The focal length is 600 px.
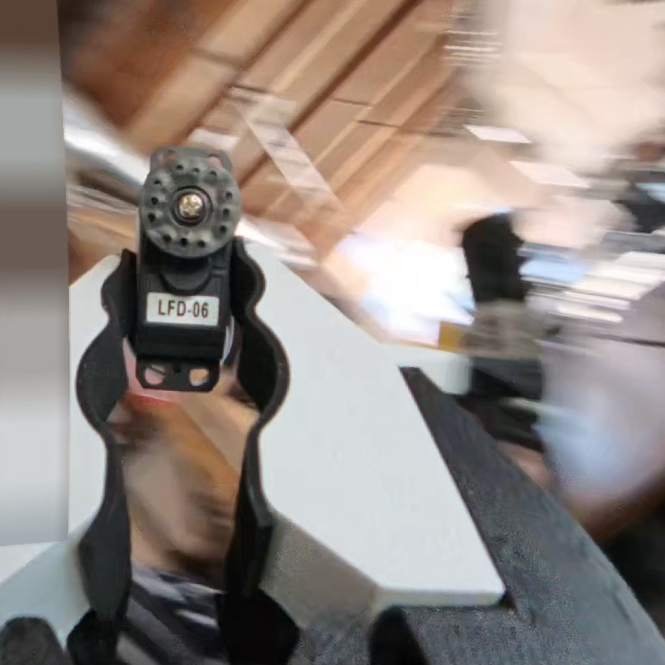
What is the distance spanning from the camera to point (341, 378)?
0.314 ft

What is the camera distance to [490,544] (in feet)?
0.250

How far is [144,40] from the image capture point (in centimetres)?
325.1

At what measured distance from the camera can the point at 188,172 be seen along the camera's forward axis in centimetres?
11.8

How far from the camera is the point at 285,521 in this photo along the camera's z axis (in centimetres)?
7.2

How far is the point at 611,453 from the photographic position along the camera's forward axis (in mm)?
1391

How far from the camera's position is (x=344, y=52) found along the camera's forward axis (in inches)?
190.47

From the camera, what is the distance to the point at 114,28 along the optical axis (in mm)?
2784
